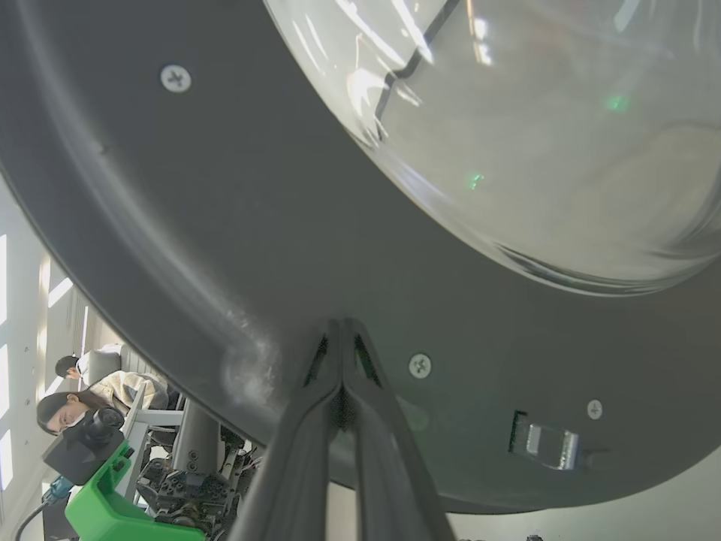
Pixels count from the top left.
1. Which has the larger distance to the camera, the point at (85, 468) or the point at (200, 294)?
The point at (85, 468)
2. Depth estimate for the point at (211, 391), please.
10cm
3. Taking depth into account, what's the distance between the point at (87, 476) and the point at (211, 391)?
15cm
